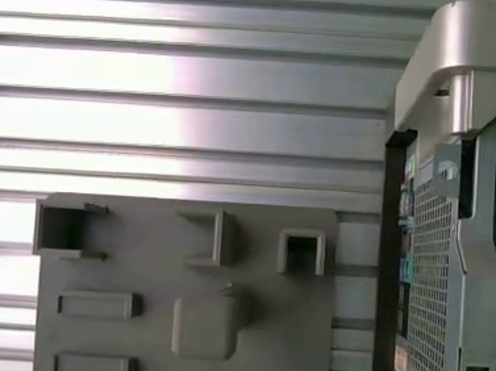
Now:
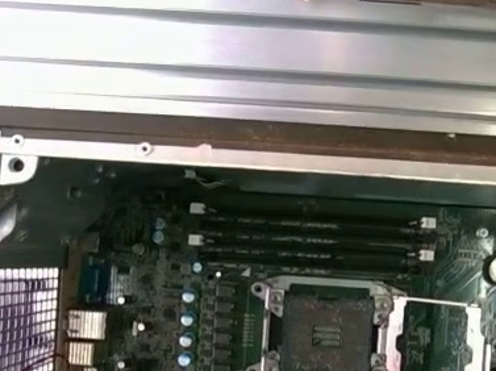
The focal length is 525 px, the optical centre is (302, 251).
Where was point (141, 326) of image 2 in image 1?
hidden
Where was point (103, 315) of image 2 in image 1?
hidden
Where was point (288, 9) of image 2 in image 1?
out of view
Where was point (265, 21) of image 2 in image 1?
out of view
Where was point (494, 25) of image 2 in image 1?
out of view
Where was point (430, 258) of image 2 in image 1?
out of view
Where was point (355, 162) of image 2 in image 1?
out of view
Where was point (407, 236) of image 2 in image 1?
out of view
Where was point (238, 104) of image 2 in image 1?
out of view
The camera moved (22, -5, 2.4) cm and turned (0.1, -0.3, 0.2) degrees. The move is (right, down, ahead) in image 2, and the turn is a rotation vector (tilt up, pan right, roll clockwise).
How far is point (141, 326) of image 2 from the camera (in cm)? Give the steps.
Same point in image 1: hidden, so can't triangulate
Estimated depth ≈ 34.0 cm
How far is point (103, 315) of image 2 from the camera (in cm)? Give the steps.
Same point in image 1: hidden, so can't triangulate
Estimated depth ≈ 31.7 cm
